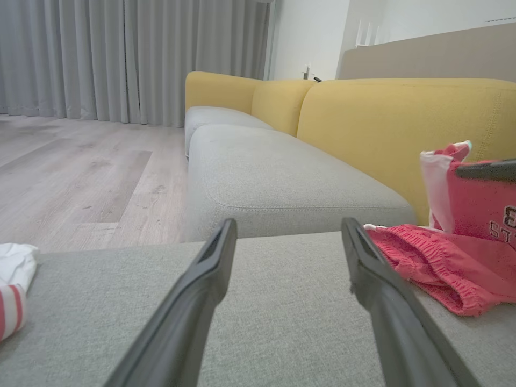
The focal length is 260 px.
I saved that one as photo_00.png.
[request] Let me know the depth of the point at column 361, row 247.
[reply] 0.3 ft
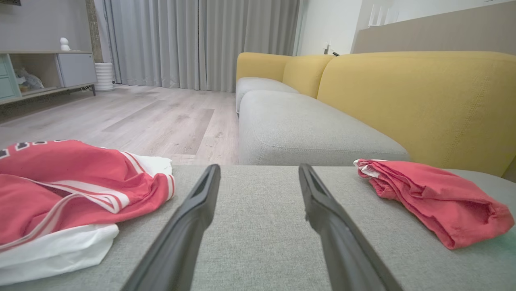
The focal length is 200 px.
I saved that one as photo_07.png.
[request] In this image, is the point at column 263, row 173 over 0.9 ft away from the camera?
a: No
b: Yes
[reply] b: Yes
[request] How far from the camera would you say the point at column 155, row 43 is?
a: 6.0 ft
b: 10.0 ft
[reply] b: 10.0 ft
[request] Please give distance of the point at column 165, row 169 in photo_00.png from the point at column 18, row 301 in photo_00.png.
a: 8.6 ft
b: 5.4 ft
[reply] b: 5.4 ft
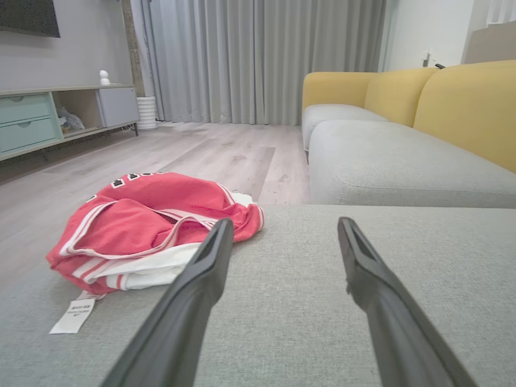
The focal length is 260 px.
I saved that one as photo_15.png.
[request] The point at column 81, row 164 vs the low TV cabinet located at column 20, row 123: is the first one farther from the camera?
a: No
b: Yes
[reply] b: Yes
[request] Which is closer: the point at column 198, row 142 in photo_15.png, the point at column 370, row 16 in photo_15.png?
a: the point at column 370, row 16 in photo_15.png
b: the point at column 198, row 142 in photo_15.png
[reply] b: the point at column 198, row 142 in photo_15.png
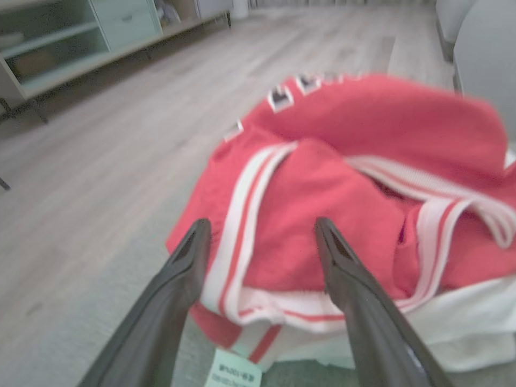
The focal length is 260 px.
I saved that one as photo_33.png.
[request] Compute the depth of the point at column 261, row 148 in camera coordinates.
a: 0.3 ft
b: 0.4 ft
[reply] b: 0.4 ft
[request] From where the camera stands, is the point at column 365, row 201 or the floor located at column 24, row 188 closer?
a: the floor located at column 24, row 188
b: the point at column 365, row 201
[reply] b: the point at column 365, row 201
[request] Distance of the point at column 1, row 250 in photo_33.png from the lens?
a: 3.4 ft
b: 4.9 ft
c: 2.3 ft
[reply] c: 2.3 ft
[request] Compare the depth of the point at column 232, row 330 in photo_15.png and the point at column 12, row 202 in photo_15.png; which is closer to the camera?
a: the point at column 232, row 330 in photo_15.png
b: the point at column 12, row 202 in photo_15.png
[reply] a: the point at column 232, row 330 in photo_15.png
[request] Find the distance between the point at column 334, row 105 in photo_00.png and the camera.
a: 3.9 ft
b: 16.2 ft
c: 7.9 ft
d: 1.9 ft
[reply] a: 3.9 ft
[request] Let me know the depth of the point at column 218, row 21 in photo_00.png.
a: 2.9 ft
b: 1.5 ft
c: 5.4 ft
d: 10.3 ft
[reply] d: 10.3 ft
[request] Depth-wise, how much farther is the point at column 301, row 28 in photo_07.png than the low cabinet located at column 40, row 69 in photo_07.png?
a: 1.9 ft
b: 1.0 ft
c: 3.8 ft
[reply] c: 3.8 ft
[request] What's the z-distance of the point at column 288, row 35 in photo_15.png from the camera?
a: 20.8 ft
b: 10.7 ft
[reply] b: 10.7 ft
